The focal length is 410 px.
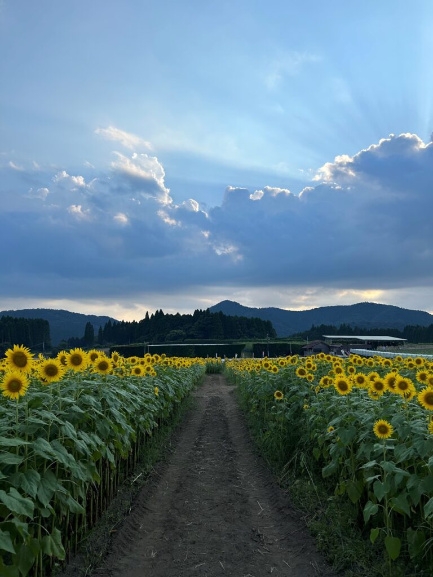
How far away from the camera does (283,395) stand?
10109 mm

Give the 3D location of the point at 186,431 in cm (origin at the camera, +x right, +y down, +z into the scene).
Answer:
(-92, 435, 1236)

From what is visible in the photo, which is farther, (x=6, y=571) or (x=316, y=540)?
(x=316, y=540)

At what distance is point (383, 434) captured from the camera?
452cm

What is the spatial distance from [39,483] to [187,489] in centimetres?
436

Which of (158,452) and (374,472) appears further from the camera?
(158,452)

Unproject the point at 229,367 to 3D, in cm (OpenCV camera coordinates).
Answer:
(109, 683, 3506)

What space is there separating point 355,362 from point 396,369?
7.44 ft

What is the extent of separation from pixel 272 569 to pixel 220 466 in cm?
411

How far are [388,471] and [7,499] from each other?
11.6 feet

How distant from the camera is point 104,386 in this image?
6.00 m

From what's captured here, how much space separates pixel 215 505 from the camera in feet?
21.8

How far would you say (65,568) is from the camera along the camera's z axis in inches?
178

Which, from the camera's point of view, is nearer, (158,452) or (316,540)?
(316,540)

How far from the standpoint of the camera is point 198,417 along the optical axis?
48.2ft

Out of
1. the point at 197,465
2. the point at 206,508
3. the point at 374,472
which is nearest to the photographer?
the point at 374,472

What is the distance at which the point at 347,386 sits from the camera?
5957 millimetres

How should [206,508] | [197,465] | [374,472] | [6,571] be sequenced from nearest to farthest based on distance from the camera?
[6,571], [374,472], [206,508], [197,465]

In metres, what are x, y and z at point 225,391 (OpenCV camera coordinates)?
(0.49, 5.82, 22.88)

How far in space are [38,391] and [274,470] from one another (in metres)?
5.08

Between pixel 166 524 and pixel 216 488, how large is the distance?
1.70m

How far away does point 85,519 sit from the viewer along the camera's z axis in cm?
525

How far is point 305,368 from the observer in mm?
9867
